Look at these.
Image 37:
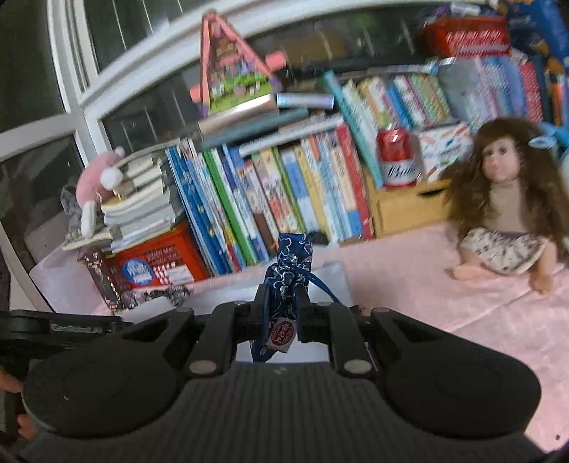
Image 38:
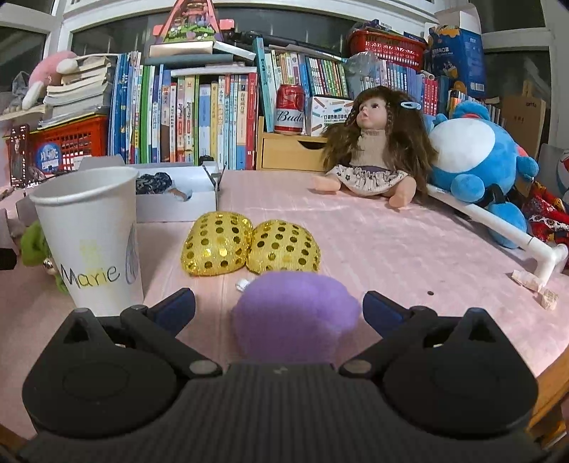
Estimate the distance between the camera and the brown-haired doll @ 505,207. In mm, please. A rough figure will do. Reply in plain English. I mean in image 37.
From where the picture was taken, the brown-haired doll @ 505,207 is about 290 millimeters away.

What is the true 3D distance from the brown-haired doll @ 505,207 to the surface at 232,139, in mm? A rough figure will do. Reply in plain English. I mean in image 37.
The brown-haired doll @ 505,207 and the surface at 232,139 sit about 486 millimeters from each other.

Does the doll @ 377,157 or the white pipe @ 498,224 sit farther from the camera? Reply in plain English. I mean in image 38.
Depth comparison of the doll @ 377,157 and the white pipe @ 498,224: the farther is the doll.

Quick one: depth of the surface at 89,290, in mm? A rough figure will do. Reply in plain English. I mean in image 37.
The estimated depth of the surface at 89,290 from the camera is 593 millimeters.

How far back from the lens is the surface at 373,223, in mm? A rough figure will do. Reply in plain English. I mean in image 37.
The camera is separated from the surface at 373,223 by 504 millimeters.

